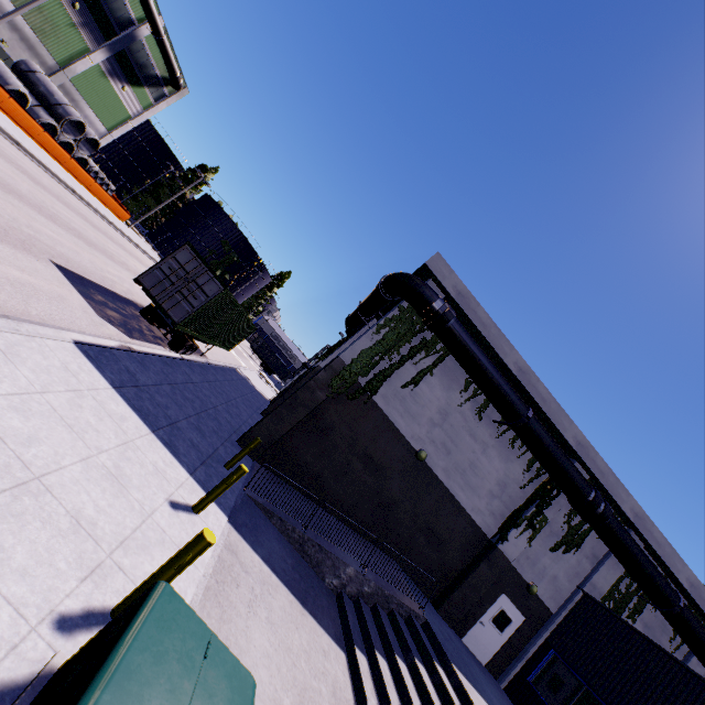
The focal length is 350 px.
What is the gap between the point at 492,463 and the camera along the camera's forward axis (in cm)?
1499

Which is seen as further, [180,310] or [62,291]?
[180,310]

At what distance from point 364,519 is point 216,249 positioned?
179 ft

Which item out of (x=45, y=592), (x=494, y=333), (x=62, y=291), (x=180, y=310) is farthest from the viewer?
(x=494, y=333)

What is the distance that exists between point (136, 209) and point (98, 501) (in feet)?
209

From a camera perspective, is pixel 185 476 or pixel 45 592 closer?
pixel 45 592

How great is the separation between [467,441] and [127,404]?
12.4m

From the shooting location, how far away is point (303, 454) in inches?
539

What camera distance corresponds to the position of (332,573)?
10.2 metres

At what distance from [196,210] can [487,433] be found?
2359 inches

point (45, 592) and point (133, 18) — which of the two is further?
point (133, 18)

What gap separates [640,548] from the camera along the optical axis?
1430 centimetres

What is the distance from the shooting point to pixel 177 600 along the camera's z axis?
303cm

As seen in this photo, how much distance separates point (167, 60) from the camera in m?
34.1

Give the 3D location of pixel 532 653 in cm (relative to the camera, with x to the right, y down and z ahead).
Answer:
(724, 1212, 1418)

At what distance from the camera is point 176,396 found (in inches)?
426

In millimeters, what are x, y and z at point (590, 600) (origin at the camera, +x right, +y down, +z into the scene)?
(9689, 10091, 14320)

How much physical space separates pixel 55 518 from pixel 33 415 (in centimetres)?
170

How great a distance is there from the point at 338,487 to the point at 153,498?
889 cm

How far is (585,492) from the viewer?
45.3 ft

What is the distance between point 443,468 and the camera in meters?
14.6

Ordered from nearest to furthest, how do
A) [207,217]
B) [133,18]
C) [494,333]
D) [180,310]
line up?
[180,310], [494,333], [133,18], [207,217]

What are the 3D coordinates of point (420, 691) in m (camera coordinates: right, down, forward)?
(1.50, 7.49, 7.79)
